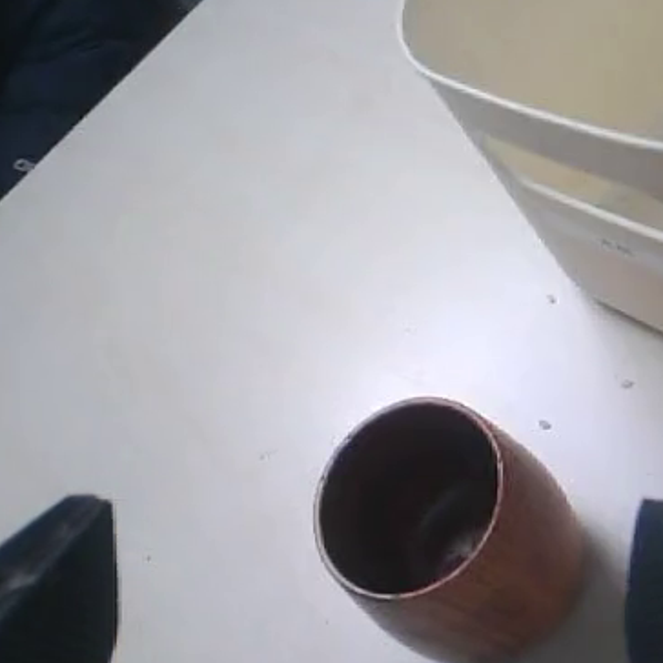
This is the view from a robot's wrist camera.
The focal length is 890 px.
How far away is the cup at pixel (439, 529) from the hand's fingertips (centimetres)? Return JSON. -> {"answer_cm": 21.5}
